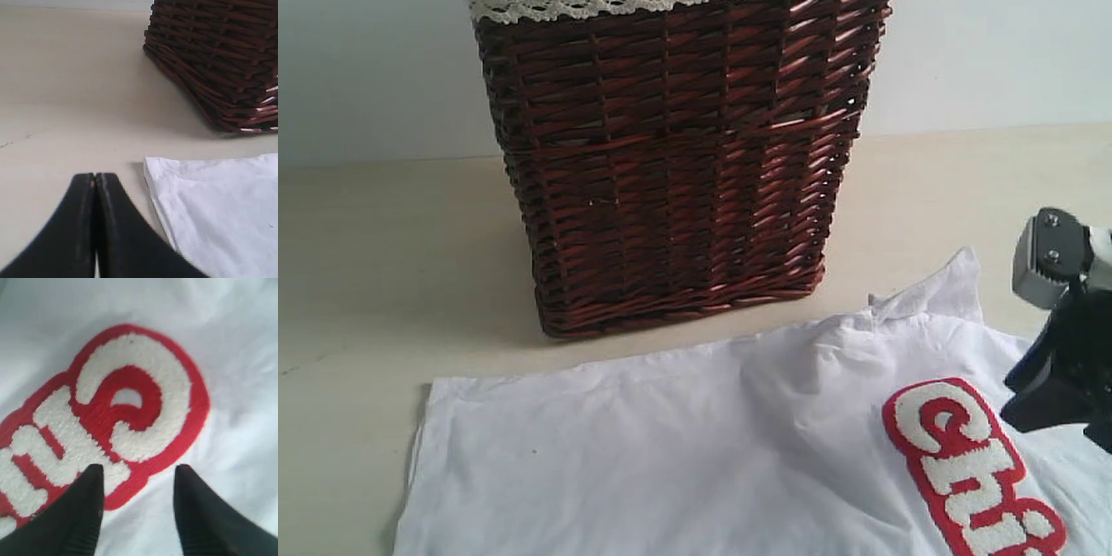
**Question:** sideways + vertical offset from gripper axis to the basket seen at x=253, y=33
**Answer:** Roughly 0.157 m to the right and 0.004 m up.

**Question:** Measured only along the gripper's pointing direction, how far away from the fingertips is the basket seen at x=253, y=33?
**Answer:** It's 0.270 m.

